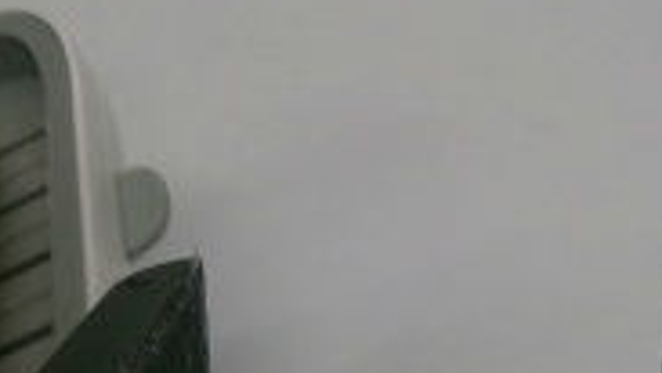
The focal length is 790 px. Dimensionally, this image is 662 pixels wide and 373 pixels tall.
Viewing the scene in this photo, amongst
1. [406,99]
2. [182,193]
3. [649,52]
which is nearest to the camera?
[182,193]

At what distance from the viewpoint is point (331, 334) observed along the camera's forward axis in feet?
0.628

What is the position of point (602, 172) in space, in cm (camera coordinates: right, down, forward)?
(8.1, -0.4, 23.4)

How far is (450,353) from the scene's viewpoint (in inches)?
7.46

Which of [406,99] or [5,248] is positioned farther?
[406,99]

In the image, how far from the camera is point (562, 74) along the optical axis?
26.2cm

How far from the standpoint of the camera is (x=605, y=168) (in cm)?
23.5

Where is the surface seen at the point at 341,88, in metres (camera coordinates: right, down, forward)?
(0.004, -0.030, 0.251)

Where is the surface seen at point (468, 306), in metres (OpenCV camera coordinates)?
(0.035, 0.031, 0.199)

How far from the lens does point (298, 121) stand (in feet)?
0.787

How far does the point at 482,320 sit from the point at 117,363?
139 millimetres

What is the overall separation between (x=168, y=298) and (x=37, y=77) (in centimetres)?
10.6

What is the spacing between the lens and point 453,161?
0.233 m

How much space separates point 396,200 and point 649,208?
0.074 metres

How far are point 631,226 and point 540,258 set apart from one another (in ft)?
0.102

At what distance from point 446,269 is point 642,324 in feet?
0.171

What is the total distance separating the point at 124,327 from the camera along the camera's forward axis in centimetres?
7.9

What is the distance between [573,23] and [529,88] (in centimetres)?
4.1

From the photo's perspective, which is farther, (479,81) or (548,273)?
(479,81)

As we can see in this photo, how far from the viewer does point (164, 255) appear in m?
0.205

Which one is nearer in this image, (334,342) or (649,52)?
(334,342)

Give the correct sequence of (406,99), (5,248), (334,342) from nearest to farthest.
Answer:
(5,248) < (334,342) < (406,99)

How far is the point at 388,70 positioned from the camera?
25.7 centimetres
